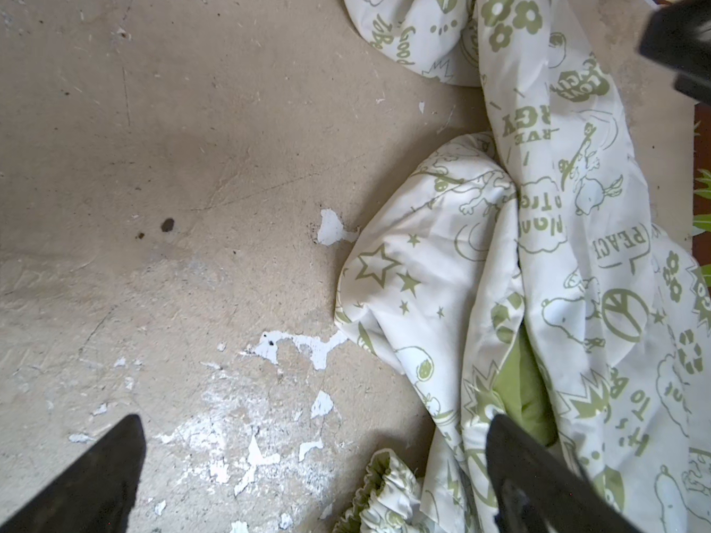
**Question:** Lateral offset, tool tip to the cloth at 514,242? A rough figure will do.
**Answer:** right: 0.11 metres

